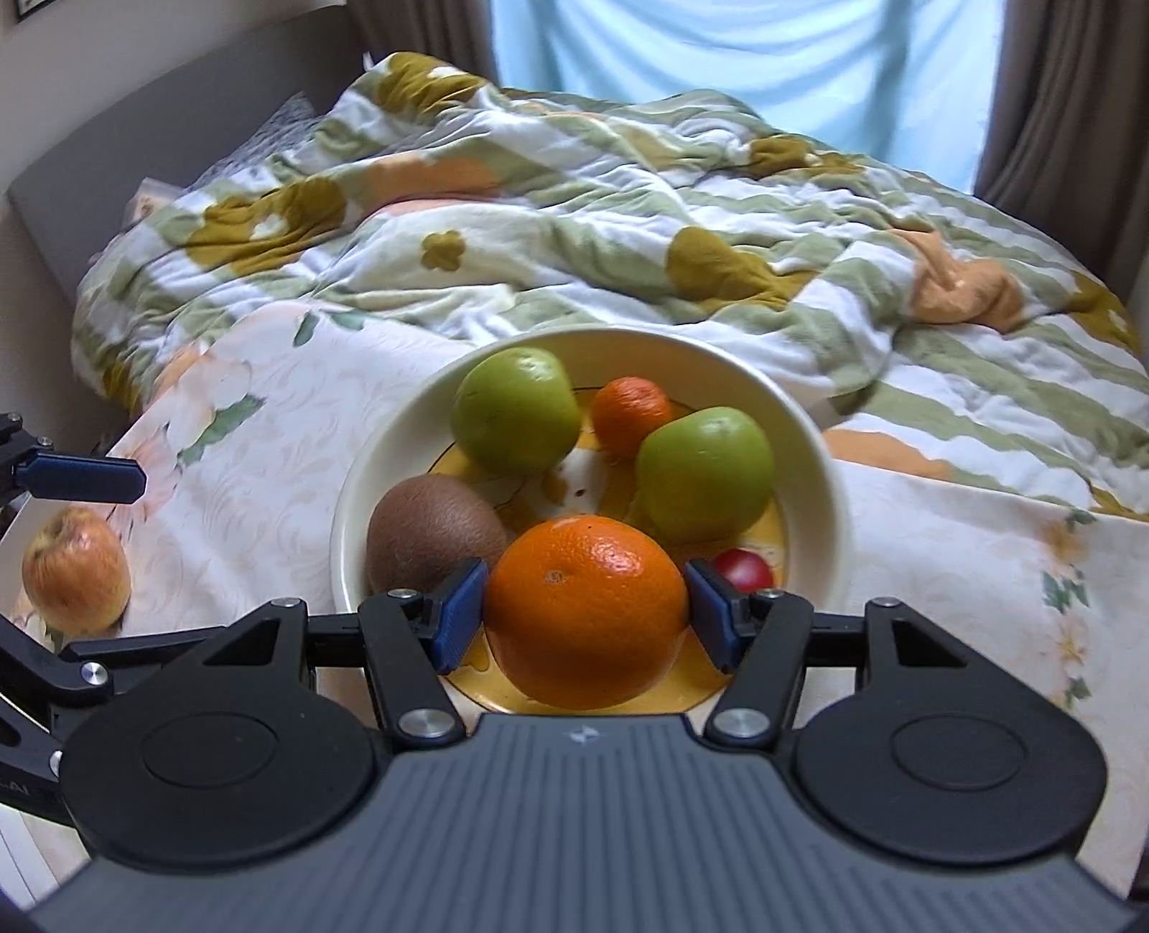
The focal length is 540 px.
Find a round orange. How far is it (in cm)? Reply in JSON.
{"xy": [584, 603], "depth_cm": 11.1}
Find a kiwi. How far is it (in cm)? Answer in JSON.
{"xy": [429, 522], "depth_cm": 17.5}
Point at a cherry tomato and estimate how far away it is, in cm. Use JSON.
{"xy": [740, 565], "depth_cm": 17.6}
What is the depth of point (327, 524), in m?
0.23
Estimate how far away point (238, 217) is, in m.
0.76
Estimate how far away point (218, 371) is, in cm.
31.0
